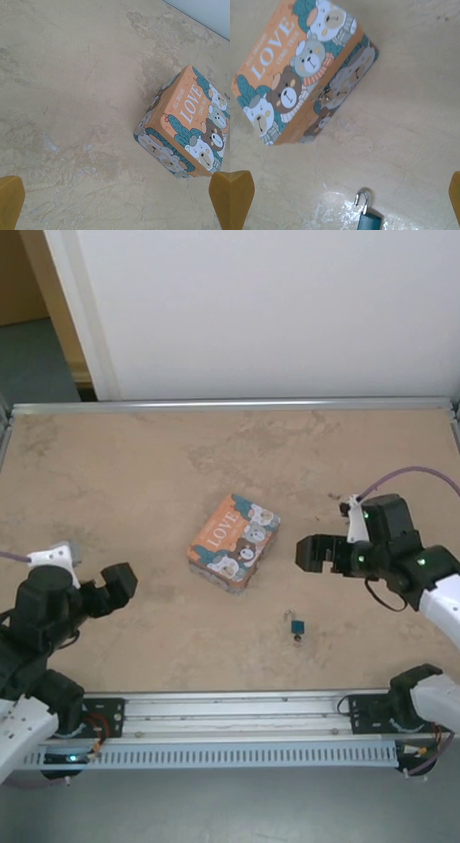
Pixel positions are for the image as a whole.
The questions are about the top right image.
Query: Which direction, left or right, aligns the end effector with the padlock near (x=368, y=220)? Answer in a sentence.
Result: The padlock near (x=368, y=220) is positioned to the gripper's right.
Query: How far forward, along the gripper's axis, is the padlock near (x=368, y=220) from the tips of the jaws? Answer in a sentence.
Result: Depth-wise, along the approach, the padlock near (x=368, y=220) lies in front of the fingers by 0.073 m.
